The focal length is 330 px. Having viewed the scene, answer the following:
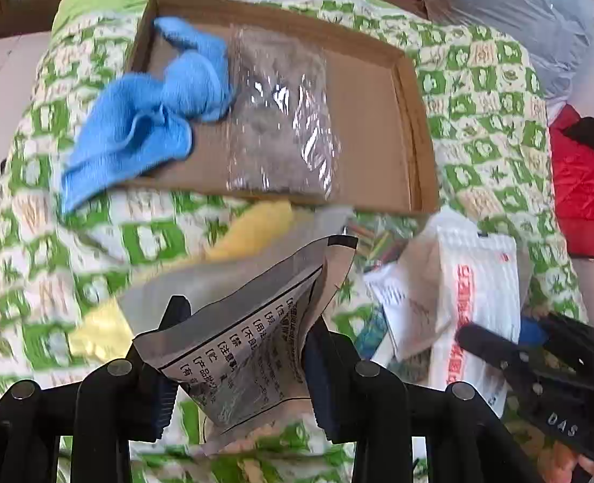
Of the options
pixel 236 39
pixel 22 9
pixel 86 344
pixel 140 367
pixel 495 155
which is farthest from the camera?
pixel 22 9

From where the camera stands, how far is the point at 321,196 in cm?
27.9

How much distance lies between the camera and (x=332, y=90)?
325 millimetres

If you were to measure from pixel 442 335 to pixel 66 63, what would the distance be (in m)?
0.418

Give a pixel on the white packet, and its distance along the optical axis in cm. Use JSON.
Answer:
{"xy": [482, 297], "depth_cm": 18.9}

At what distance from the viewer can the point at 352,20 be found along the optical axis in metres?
0.367

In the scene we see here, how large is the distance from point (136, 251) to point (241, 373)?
16.3 cm

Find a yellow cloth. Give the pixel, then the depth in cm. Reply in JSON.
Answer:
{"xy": [251, 232], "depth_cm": 22.9}

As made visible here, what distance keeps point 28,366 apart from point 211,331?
0.592 ft

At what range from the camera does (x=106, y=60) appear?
0.253 metres

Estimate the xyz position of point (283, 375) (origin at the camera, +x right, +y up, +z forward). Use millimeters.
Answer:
(-3, -45, 105)

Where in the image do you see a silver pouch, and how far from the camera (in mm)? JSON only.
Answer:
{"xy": [262, 307], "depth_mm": 82}

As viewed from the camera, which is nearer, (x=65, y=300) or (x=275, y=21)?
(x=65, y=300)

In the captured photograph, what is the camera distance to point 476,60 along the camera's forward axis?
1.192 feet

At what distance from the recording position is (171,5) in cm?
25.2

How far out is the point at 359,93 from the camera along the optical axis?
0.339m

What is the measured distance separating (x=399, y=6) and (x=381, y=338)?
0.646 meters

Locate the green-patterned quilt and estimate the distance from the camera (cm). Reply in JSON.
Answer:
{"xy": [58, 221], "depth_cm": 19.2}

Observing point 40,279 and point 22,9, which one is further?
point 22,9

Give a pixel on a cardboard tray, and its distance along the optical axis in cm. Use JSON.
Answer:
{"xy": [374, 103], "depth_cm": 34.5}

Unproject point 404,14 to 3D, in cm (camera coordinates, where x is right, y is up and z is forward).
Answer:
(17.6, 32.8, 39.1)

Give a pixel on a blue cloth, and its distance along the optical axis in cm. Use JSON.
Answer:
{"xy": [160, 103], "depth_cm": 22.4}

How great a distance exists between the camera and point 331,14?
356 mm
